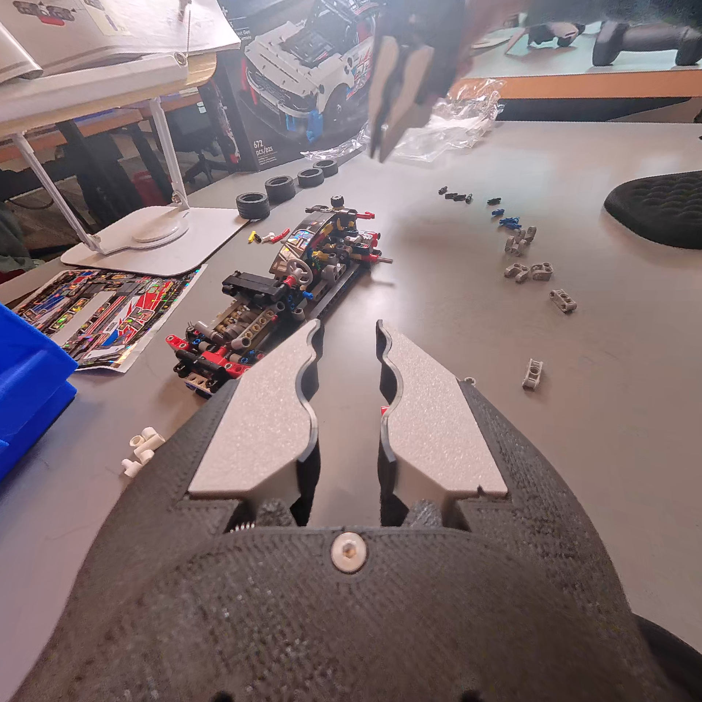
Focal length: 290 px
Q: What's the depth to point (68, 62) in cm?
A: About 25.6 cm.
Q: From where this photo was taken, how far away is point (46, 264) in cm?
A: Somewhere near 39.3 cm.
Q: Depth of point (557, 70) from the viewer in cm?
A: Roughly 54.2 cm from the viewpoint.
Q: Which object, point (700, 25) or point (614, 28), has more distance to the camera?
A: It's point (614, 28).
Q: is point (529, 30) further away than 200 cm from cam
(Y/N)
A: N.
Q: Taking depth into account, what's the distance between point (93, 353) and point (557, 70) in cm?
A: About 84.8 cm, straight-line.
Q: Checking: how far is point (93, 353) from my camera right now in cm?
A: Roughly 26.6 cm.
Q: I'm wondering how far point (529, 30) is from point (68, 62). Answer in cm.
A: Roughly 103.4 cm in a straight line.
